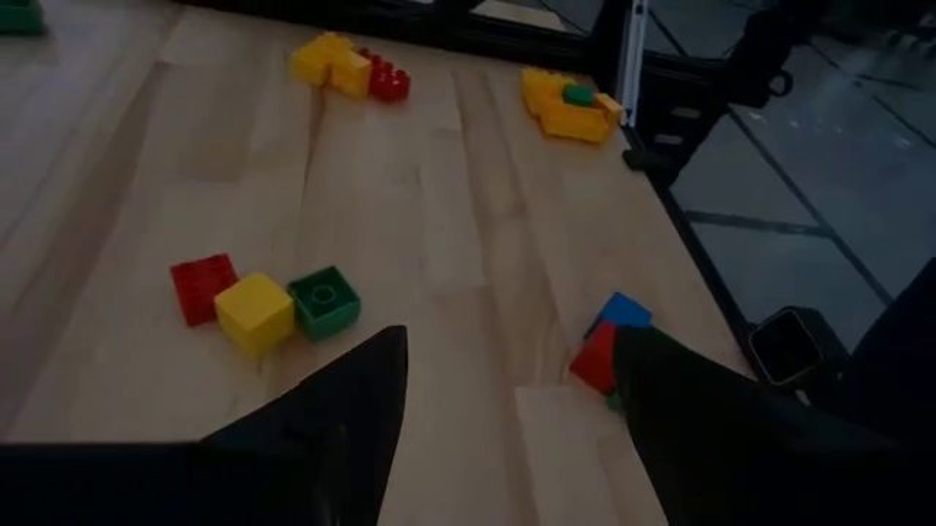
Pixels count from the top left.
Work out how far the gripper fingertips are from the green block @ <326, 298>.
204 millimeters

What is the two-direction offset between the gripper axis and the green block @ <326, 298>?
99 millimeters to the left and 61 millimeters down

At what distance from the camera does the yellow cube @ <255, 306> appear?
256 millimeters

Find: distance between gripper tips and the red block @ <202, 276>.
232 millimeters

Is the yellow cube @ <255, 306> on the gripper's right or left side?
Left

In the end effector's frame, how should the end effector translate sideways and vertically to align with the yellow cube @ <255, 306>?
128 millimeters to the left and 52 millimeters down

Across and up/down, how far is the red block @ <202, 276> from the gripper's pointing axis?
166 millimeters to the left and 43 millimeters down

